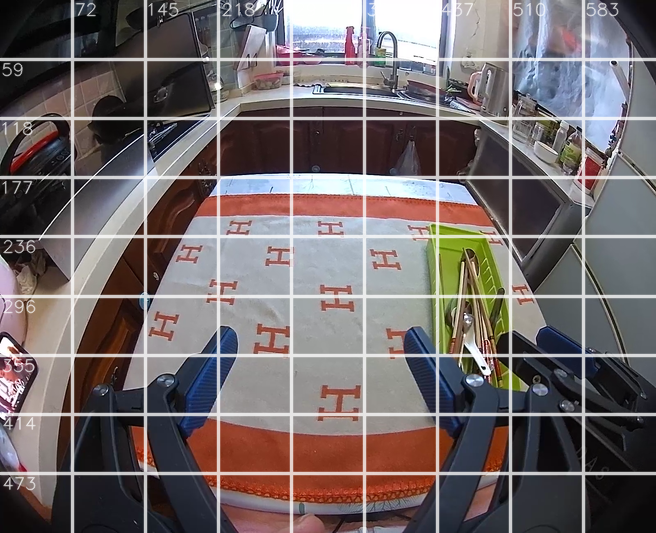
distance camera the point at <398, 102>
The point at <398, 102> sits 874 millimeters from the camera.

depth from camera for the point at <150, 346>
The camera is separated from the point at <150, 346> by 291 millimeters.

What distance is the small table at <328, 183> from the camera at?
The camera depth at the small table at <328, 183> is 579 millimeters.

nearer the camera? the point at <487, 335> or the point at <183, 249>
Of the point at <487, 335> and the point at <183, 249>, the shallower in depth is the point at <487, 335>.

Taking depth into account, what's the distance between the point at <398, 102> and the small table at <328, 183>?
Measured in 3D, the distance from the point at <398, 102> to the small table at <328, 183> is 631 millimeters.

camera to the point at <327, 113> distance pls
The z-distance from the camera to the point at <327, 113> is 916 millimeters.

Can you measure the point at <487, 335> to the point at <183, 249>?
A straight line from the point at <487, 335> to the point at <183, 249> would be 525 millimeters long.

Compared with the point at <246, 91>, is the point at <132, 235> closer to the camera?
yep

